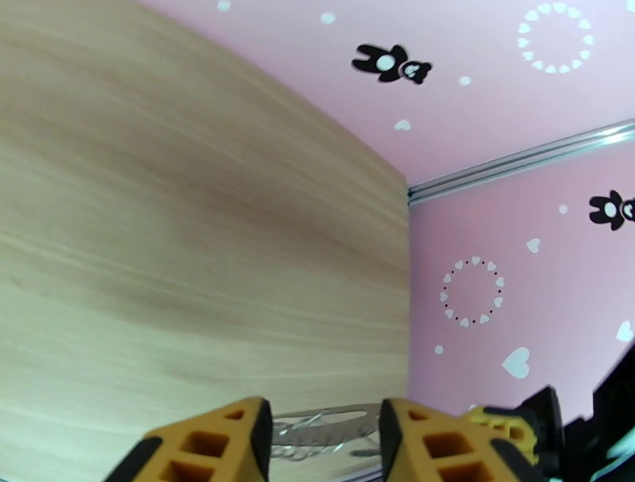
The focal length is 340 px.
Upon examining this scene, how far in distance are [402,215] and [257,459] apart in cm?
77.6

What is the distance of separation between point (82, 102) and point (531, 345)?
889 millimetres

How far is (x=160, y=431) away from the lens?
0.063 m

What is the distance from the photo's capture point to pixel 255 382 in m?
0.417

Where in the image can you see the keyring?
(325, 423)

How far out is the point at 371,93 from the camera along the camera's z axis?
0.604 meters

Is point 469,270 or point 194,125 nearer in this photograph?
point 194,125

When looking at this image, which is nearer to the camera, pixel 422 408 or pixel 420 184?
pixel 422 408

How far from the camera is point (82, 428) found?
0.765ft

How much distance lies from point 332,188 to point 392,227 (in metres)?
0.207

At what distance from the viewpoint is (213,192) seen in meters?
0.431

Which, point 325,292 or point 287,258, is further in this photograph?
point 325,292

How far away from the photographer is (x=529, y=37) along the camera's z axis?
40.7 centimetres

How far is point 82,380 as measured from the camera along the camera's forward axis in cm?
25.3

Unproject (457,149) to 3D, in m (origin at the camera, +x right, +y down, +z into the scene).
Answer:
(0.325, -0.241, 0.742)

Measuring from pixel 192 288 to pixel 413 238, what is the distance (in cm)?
65.3

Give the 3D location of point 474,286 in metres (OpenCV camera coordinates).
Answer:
(0.352, 0.091, 0.726)

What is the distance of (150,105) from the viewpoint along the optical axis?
0.373 meters
